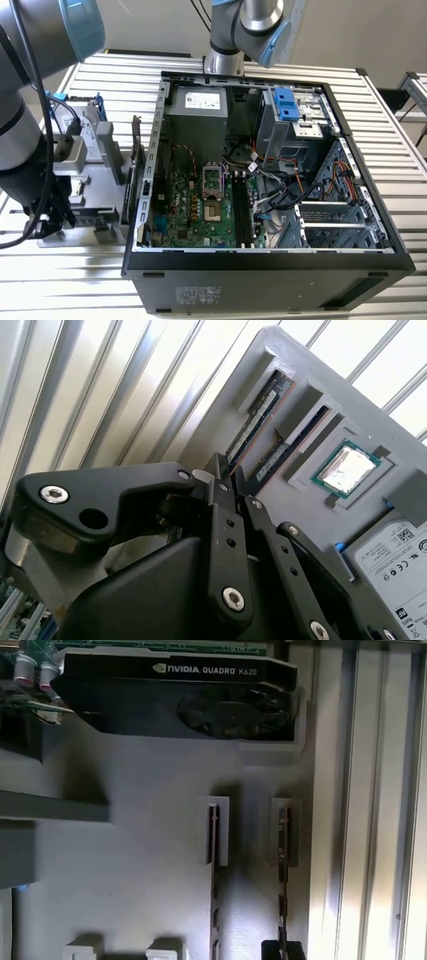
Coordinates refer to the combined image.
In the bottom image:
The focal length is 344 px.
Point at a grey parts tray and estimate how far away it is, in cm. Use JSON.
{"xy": [136, 875], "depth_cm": 19.7}
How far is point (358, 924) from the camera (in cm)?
20.2
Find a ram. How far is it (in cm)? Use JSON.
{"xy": [282, 867], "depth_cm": 19.2}
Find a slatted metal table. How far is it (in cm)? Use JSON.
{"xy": [414, 850], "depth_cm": 19.9}
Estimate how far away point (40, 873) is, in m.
0.197
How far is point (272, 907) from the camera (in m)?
0.198
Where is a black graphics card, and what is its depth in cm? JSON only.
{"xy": [180, 697], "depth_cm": 13.1}
